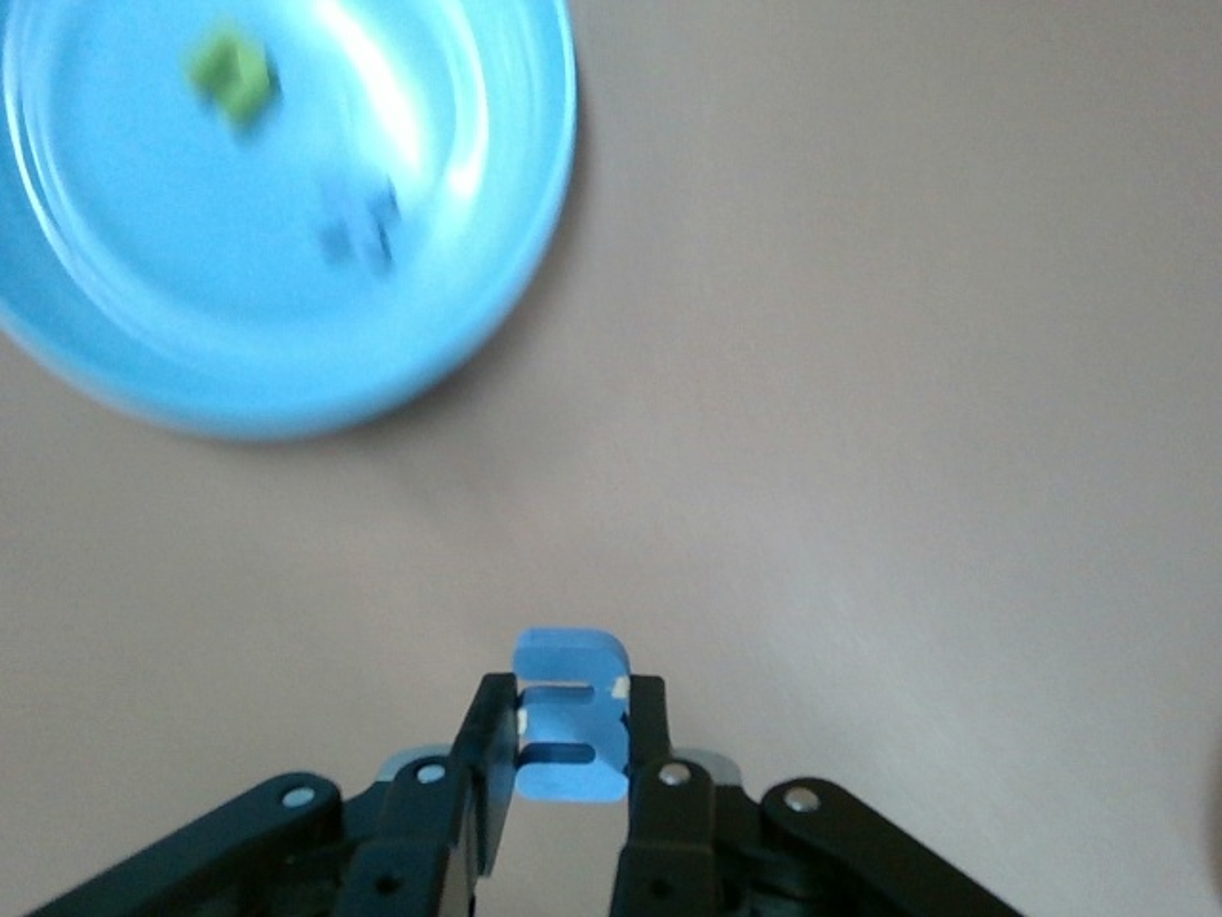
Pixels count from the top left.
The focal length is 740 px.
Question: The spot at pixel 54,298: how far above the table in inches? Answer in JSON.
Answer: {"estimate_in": 0.6}

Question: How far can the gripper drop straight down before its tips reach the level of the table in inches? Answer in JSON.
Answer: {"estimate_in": 3.9}

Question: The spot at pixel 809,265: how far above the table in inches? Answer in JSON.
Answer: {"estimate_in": 0.0}

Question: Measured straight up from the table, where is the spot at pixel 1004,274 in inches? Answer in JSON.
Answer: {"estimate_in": 0.0}

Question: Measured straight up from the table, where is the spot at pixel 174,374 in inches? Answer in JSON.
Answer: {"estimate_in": 0.8}

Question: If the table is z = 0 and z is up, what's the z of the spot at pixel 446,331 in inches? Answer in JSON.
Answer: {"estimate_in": 1.0}

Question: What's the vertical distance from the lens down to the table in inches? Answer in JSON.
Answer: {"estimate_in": 10.0}

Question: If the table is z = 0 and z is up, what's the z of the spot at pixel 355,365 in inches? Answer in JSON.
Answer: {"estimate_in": 0.7}

